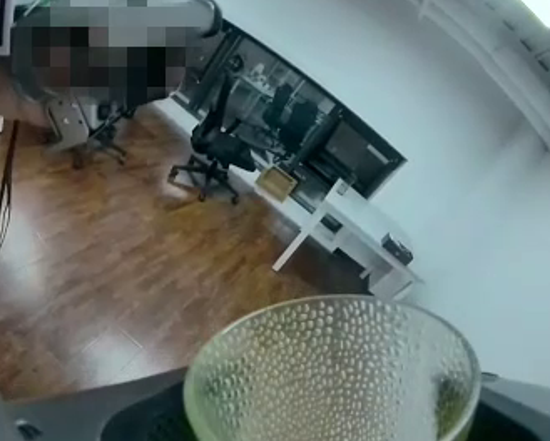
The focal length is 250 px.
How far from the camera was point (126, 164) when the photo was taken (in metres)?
1.935

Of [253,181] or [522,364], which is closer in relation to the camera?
[522,364]

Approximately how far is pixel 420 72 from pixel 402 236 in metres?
1.525

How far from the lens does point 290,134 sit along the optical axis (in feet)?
9.298

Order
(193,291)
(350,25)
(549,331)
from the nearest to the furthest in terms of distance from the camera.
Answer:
(549,331)
(193,291)
(350,25)

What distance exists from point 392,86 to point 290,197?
166.6cm

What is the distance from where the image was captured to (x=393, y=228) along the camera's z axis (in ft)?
6.906

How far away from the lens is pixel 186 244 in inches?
65.15

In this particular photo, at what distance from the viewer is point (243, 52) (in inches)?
106.68

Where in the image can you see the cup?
[333,408]

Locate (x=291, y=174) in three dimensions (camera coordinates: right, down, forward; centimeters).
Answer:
(18.2, -52.6, 290.5)

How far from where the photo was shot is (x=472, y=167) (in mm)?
1877

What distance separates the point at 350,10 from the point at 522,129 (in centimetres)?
191.6

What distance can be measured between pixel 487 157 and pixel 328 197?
162.9cm

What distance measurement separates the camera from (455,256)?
66.76 inches

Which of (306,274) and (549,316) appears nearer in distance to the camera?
(549,316)

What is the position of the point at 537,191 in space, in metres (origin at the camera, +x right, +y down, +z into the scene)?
(1.807, -0.258, 1.203)

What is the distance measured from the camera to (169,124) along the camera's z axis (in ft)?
9.615
